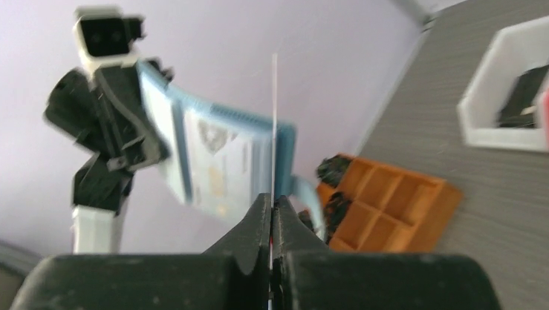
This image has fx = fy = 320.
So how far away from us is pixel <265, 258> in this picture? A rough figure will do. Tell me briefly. In this image, the depth of pixel <265, 258> is roughly 77mm.
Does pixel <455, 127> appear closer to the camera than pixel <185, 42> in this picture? yes
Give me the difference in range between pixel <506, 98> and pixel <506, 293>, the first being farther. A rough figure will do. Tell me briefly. Pixel <506, 98> is farther from the camera than pixel <506, 293> by 116mm.
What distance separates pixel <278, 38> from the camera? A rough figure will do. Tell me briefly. From the viewpoint of this photo, pixel <278, 38> is 795mm away.
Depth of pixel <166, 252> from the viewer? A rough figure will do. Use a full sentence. The distance between the camera and pixel <166, 252> comes out to 777mm.
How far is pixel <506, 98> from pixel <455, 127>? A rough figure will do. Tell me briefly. Measured point to point, pixel <506, 98> and pixel <455, 127> are 96mm apart.
